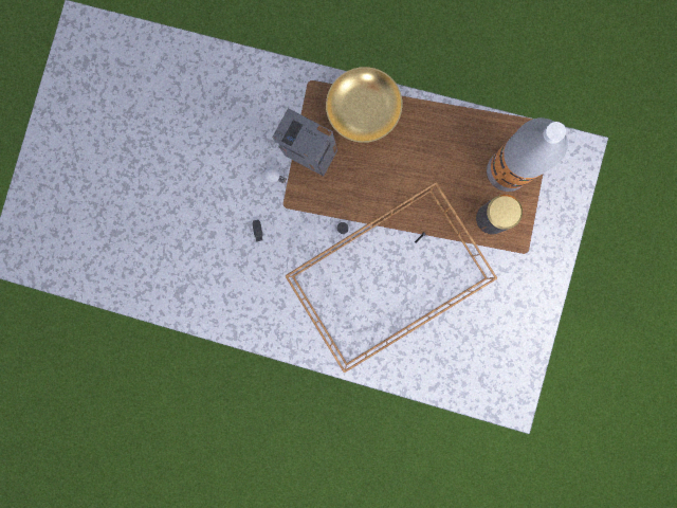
**Question:** Q: distance between the can at pixel <499, 214> and the box at pixel <306, 142>? In cm, please.
**Answer:** distance from the can at pixel <499, 214> to the box at pixel <306, 142> is roughly 39 cm

**Question:** What distance separates the spot at pixel <447, 301> from the camera? In cm, please.
**Answer:** The range from the camera to the spot at pixel <447, 301> is 117 cm.

**Question:** Is the bowl at pixel <364, 104> less than 80 cm from the camera?
**Answer:** No.

**Question:** How far away from the viewer does the bottle at pixel <528, 153> sit? In cm, please.
**Answer:** The depth of the bottle at pixel <528, 153> is 94 cm.

**Question:** Please estimate how far the bowl at pixel <364, 104> lies from the bottle at pixel <528, 153>. In cm, please.
**Answer:** The straight-line distance between the bowl at pixel <364, 104> and the bottle at pixel <528, 153> is 40 cm.

